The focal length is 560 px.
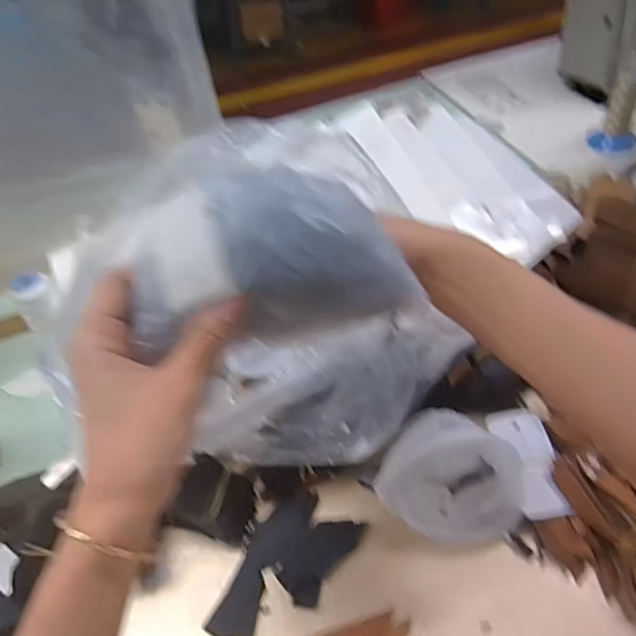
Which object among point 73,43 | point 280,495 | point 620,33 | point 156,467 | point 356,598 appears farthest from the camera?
point 620,33

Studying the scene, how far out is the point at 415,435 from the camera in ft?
1.66

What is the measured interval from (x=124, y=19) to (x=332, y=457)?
20.15 inches

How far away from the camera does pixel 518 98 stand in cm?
95.3

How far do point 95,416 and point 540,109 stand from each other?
0.90 meters

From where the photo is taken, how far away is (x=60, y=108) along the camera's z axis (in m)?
0.63

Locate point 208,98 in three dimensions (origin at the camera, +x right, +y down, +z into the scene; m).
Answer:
(-0.136, -0.272, 0.703)

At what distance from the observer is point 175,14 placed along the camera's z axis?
63.1 centimetres

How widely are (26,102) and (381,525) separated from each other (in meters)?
0.57

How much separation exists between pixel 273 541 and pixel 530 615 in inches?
8.77

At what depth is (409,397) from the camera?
1.716ft

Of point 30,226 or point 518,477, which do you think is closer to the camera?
point 518,477

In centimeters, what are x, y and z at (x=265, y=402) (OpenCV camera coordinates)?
(-4.5, 7.1, 47.6)

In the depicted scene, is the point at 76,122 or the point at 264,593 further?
the point at 76,122

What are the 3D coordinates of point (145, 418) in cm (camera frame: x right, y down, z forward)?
(-7.8, 4.6, 25.5)

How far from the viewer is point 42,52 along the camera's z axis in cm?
59.2

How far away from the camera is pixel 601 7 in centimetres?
86.1

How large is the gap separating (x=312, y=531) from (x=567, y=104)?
79.3cm

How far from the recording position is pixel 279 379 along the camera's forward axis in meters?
0.47

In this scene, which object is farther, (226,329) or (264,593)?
(264,593)

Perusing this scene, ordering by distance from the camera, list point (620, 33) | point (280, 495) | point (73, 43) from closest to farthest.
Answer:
point (280, 495) → point (73, 43) → point (620, 33)

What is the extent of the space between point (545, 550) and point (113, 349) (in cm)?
40.8

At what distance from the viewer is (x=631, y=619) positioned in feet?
1.46
